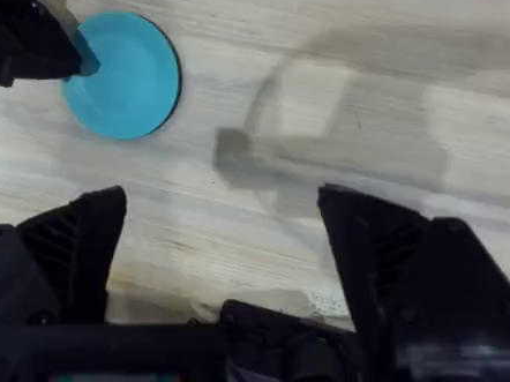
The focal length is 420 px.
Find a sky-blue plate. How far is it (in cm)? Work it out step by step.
Pixel: (120, 99)
Opposite edges: (109, 137), (137, 15)
Apparent span = sqrt((137 - 109)^2 + (137 - 15)^2) = 125 px
Physical span: about 11.5 cm
Distance from the camera = focal length * physical span / apparent span = 420 * 11.5 / 125 = 38.6 cm
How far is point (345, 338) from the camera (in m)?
0.41
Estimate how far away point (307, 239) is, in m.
0.40
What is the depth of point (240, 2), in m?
0.36
